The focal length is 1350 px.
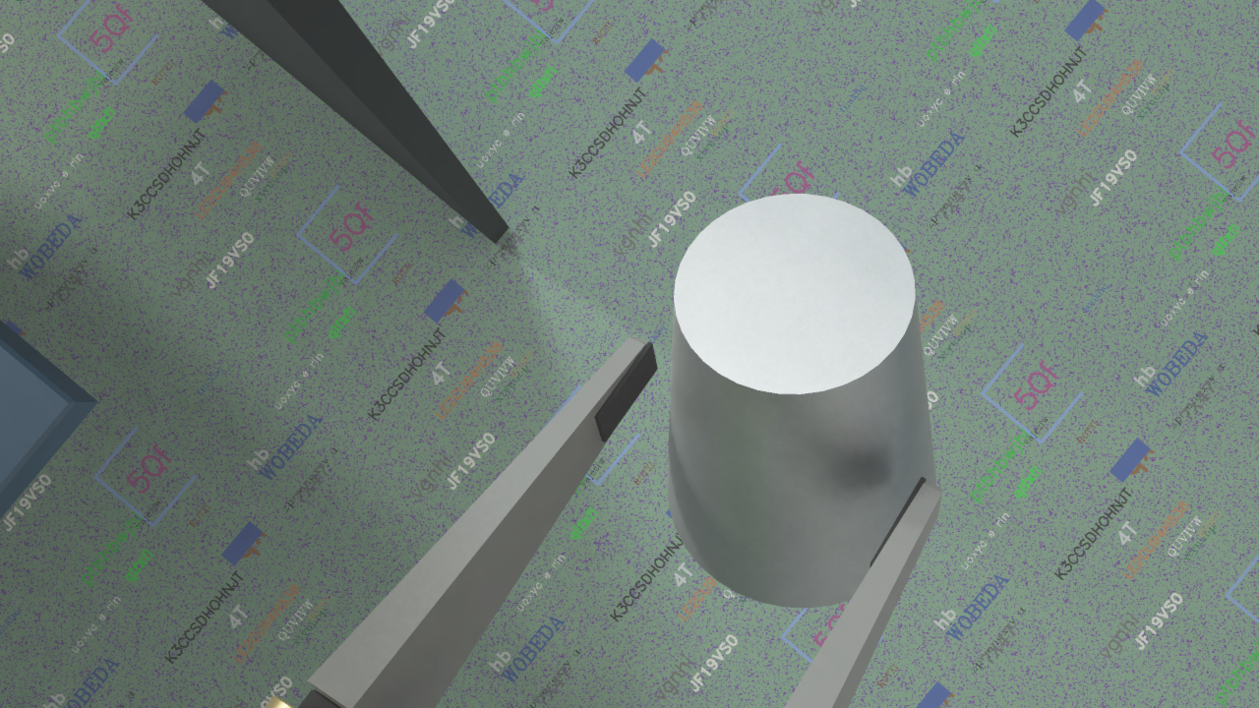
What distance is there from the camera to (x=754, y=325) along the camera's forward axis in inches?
11.45

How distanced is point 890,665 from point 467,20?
2.303 feet

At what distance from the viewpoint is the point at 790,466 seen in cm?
30.3

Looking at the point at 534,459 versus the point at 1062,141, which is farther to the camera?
the point at 1062,141

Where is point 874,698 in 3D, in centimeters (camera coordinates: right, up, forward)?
(22.2, -31.2, 122.3)

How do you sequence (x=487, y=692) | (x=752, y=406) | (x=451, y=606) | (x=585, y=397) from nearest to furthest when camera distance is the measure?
(x=752, y=406) → (x=451, y=606) → (x=585, y=397) → (x=487, y=692)

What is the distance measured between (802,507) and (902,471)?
27 mm

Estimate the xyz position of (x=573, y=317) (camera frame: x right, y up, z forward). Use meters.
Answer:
(-0.051, 0.034, 1.232)

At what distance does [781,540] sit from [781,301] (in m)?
0.068

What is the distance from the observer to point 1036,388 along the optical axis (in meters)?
1.230

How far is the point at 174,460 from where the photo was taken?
122.9cm

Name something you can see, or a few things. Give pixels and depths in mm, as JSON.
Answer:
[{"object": "cup", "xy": [795, 398], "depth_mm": 282}]

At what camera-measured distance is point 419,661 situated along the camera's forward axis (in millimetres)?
306

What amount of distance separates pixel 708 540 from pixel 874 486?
0.172 feet

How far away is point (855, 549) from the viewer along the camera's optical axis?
33.7cm

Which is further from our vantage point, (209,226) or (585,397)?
(209,226)

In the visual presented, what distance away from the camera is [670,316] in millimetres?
1232

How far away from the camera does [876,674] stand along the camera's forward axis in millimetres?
1224
